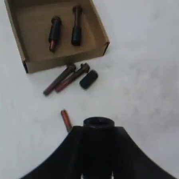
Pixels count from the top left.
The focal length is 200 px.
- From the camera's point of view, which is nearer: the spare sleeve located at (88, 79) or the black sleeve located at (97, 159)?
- the black sleeve
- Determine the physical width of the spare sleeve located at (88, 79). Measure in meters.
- approx. 0.018 meters
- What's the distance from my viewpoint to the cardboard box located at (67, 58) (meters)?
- approx. 0.350 meters
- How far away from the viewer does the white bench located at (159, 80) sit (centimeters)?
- approx. 39.0 centimeters
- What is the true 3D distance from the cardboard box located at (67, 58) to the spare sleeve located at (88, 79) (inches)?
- approx. 2.0 inches
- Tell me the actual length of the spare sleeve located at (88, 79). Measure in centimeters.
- approx. 3.9 centimeters
